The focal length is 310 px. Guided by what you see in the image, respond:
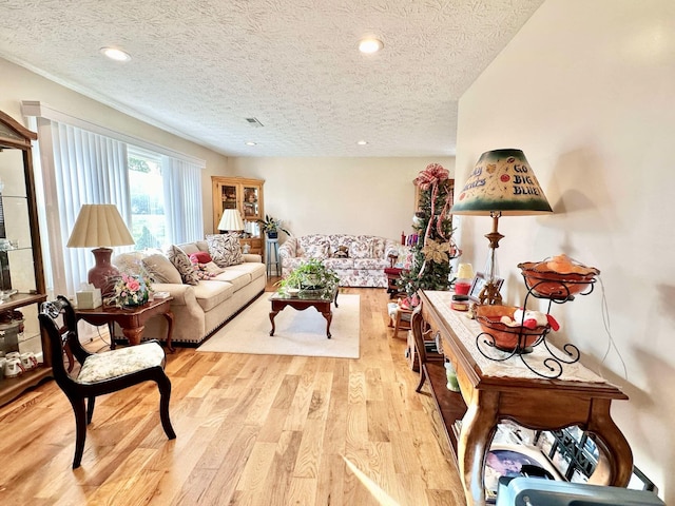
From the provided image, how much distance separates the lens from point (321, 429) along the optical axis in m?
1.90

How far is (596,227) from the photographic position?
1.22 m

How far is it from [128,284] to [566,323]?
297cm

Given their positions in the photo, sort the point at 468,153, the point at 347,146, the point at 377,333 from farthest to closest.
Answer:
the point at 347,146
the point at 377,333
the point at 468,153

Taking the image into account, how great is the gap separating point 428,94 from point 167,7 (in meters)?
2.14

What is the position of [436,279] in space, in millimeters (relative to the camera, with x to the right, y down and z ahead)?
(910, 248, 2896)

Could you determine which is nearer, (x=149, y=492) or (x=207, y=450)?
(x=149, y=492)

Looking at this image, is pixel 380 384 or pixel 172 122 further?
pixel 172 122

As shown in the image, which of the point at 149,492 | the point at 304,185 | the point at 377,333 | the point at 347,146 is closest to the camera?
the point at 149,492

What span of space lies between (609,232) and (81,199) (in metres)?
4.05

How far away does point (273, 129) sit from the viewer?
427 cm

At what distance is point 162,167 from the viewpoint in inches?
180

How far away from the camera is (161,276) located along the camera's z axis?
3.25m

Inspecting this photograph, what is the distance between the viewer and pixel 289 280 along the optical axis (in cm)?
350

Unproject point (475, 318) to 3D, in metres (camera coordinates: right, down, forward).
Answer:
(0.66, 0.32, 1.51)

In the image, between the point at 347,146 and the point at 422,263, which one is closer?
the point at 422,263

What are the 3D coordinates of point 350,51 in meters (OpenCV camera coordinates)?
(0.09, -1.38, 2.15)

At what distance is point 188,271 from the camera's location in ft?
11.6

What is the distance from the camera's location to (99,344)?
3152 millimetres

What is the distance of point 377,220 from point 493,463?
5.41 m

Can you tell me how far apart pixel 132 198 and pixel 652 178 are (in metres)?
4.70

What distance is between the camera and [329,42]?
204 cm

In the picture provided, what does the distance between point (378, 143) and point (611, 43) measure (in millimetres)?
4067
